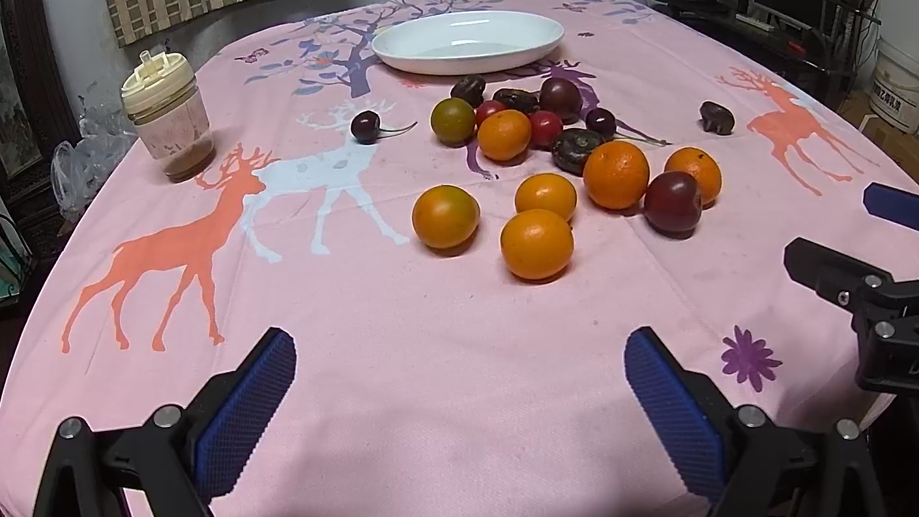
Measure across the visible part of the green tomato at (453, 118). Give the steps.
Real size ~ 4.2 cm
Opposite edges: (453, 97), (453, 147)
Size in pixels = 147 - 97 = 50 px
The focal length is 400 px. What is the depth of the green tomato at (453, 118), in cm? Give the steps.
Distance from the camera = focal length * real size / size in pixels = 400 * 4.2 / 50 = 33.6 cm
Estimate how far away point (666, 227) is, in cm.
22.2
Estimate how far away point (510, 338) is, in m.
0.185
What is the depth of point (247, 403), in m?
0.077
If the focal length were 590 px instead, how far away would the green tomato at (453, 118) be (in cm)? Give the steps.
Distance from the camera = focal length * real size / size in pixels = 590 * 4.2 / 50 = 49.6 cm
